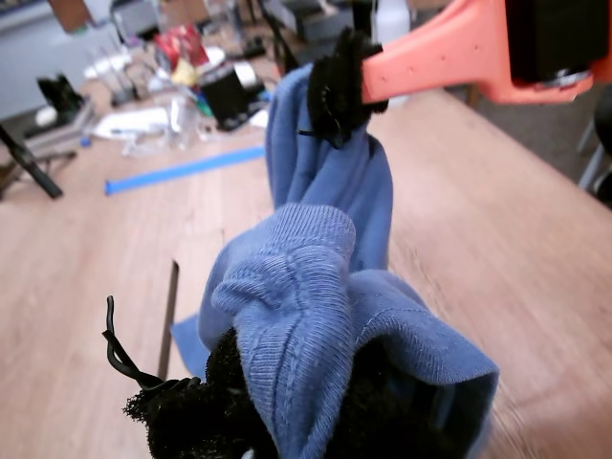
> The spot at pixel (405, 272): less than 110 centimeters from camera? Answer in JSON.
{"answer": true}
